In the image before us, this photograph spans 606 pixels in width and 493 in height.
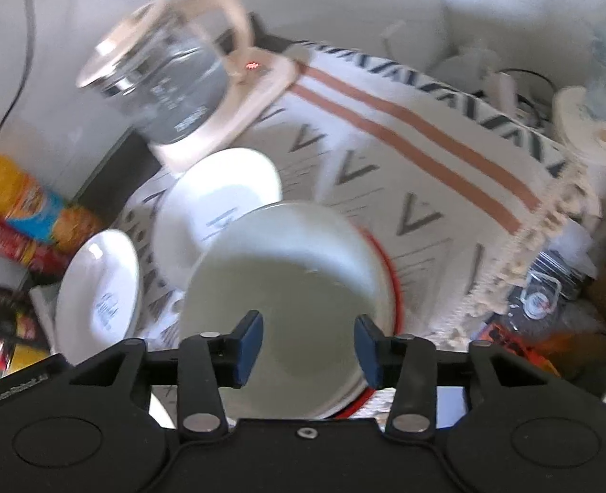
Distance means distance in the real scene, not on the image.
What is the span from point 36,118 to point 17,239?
0.190 m

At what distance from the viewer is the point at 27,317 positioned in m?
0.421

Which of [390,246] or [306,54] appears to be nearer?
[390,246]

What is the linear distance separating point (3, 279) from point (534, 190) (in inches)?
30.96

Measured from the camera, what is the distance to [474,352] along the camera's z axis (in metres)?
0.081

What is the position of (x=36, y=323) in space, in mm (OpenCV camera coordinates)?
(-408, 122, 423)

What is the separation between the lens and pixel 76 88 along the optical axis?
1.392ft

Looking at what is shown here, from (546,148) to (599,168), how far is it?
1.254 feet

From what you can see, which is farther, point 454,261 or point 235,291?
point 454,261

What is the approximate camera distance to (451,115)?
336 mm

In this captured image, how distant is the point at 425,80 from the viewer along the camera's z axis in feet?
1.194

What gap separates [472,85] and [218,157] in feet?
2.486

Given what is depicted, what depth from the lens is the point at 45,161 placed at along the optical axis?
1.485 ft

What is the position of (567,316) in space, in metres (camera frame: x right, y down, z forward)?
(0.655, 0.180, 0.694)

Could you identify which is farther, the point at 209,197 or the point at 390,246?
the point at 209,197

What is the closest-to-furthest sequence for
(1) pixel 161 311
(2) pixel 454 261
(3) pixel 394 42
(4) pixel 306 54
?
(2) pixel 454 261
(1) pixel 161 311
(4) pixel 306 54
(3) pixel 394 42

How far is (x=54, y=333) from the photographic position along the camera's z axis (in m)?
0.426

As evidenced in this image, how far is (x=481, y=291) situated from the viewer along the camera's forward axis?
0.906 feet

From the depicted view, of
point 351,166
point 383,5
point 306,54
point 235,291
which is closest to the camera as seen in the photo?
point 235,291

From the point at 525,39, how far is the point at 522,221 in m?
0.780

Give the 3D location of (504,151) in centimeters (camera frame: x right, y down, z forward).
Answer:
(19.8, -9.2, 30.1)

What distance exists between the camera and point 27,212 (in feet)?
1.297

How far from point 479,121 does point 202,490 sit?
0.380 meters
